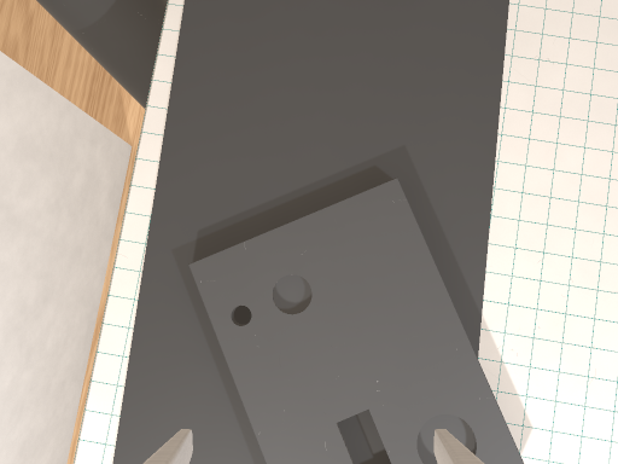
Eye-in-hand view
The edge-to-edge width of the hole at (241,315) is 0.012m.
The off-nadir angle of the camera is 6 degrees.
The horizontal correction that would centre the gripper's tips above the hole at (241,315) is 0.052m.
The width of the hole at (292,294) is 0.024m.
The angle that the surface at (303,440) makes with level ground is 0 degrees.
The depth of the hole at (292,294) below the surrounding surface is 0.003m.
